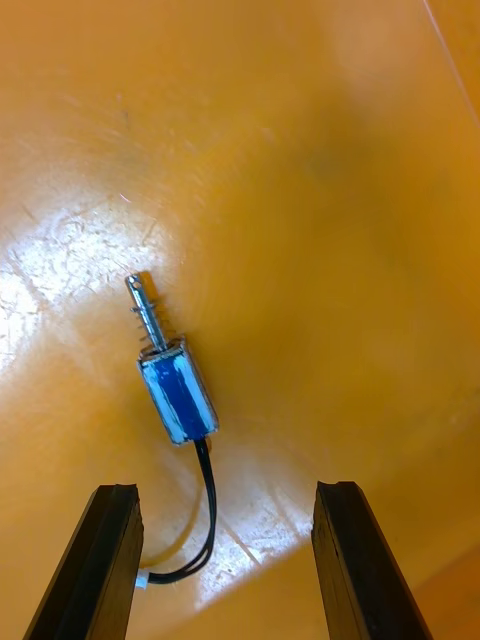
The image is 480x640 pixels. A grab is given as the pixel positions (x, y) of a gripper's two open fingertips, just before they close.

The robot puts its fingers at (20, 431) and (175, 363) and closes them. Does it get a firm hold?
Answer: No

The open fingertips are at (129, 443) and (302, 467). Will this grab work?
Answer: No

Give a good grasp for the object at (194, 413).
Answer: [[122, 408], [233, 365]]

